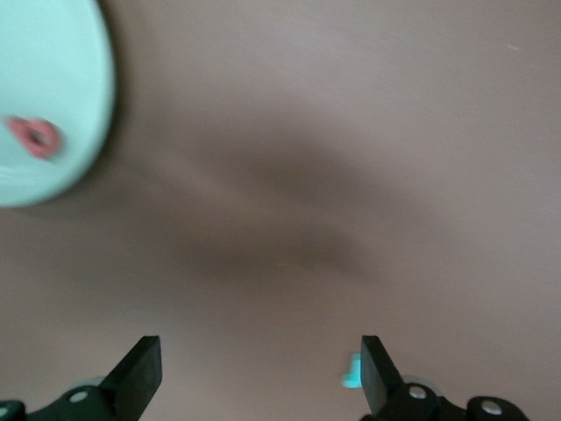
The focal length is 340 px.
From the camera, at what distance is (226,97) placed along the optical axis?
0.229 meters

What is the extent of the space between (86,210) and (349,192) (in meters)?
0.202

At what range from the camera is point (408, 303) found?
27.7cm

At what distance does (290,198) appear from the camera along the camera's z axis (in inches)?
9.89

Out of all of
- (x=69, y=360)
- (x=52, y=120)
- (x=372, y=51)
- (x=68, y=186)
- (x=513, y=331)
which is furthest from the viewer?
(x=69, y=360)

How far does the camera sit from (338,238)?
10.24 inches

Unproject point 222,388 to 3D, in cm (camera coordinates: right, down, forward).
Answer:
(-5.8, 16.4, 31.9)

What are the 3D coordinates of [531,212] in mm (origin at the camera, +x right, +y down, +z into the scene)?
(181, -1, 245)

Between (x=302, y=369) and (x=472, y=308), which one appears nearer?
(x=472, y=308)

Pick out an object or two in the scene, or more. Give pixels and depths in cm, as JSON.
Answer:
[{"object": "green plate", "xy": [52, 78], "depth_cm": 22.6}]

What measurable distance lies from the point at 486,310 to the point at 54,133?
1.165 feet

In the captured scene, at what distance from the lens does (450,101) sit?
0.728ft

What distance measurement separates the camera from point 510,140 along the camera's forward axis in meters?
0.228

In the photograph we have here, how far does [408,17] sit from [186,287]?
25.2cm

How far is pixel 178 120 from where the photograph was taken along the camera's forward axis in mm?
235

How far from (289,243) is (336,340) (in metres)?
0.100

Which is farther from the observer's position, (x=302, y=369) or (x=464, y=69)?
(x=302, y=369)

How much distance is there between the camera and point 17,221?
269mm
